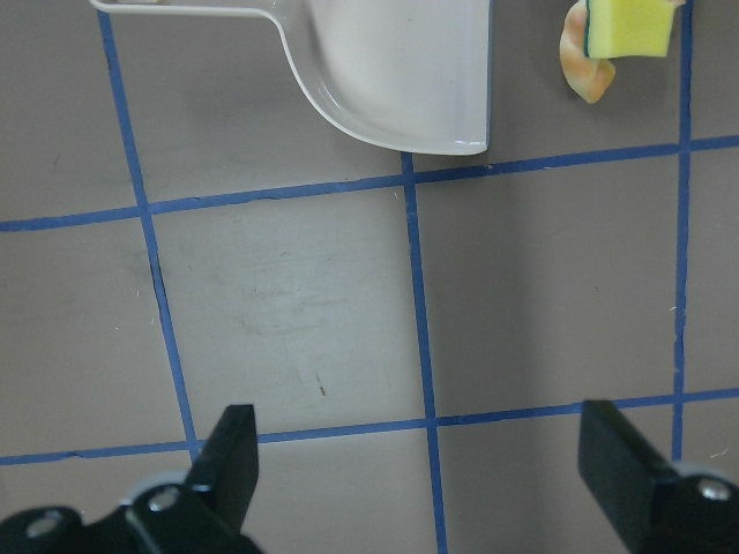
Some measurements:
fingertips—the dustpan at (394, 69) distance?

I estimate 35.6 cm.

